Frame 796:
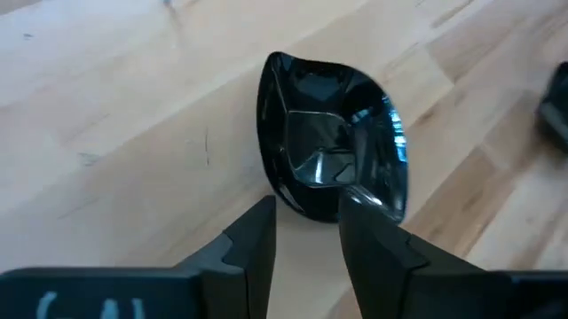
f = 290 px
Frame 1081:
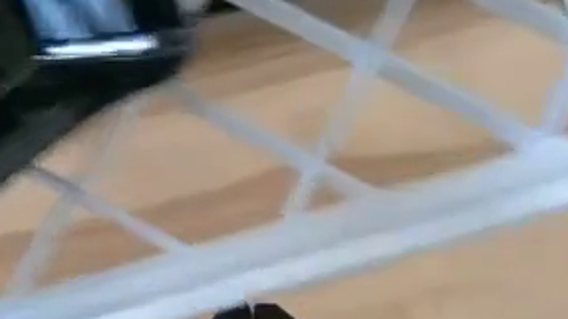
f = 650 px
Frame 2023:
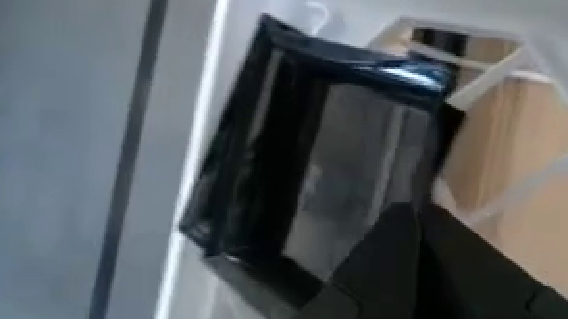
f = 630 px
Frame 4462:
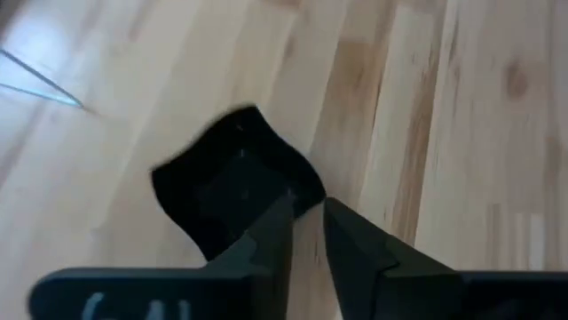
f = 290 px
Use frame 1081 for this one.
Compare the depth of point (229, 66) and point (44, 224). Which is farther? The farther one is point (229, 66).
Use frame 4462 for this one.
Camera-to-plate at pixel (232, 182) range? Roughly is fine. Approximately 210 mm.
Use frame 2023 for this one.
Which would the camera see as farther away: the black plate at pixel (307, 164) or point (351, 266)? The black plate at pixel (307, 164) is more distant.
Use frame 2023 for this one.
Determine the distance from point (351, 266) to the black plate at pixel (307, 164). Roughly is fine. Somewhere around 66 mm.
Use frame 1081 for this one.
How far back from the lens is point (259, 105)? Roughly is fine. 280 mm, roughly.
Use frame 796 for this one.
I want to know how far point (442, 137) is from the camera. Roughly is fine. Roughly 208 mm from the viewpoint.
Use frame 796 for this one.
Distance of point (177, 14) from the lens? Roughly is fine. About 171 mm.
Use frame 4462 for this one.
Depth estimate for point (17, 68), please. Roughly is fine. Roughly 250 mm.
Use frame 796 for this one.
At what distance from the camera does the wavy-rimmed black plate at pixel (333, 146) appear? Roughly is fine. The depth is 154 mm.
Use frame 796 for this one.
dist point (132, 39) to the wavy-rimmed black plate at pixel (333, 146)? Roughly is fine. About 126 mm apart.
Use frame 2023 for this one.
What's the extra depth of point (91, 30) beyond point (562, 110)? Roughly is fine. That's about 1763 mm.
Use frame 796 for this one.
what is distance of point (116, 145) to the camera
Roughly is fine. It's about 143 mm away.
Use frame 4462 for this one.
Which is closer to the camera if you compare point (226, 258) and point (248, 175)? Point (226, 258) sits closer.
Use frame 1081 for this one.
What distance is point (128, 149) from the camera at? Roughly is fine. Around 262 mm.
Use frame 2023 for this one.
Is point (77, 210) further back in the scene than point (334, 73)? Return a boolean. True
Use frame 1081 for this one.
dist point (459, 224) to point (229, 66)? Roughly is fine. About 186 mm.
